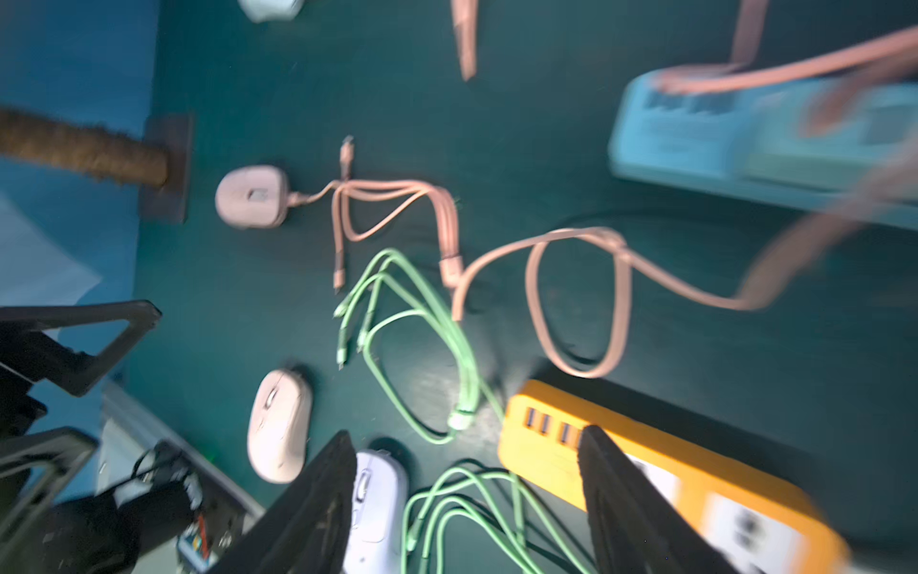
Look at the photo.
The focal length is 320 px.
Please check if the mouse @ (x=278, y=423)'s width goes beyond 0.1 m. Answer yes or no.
No
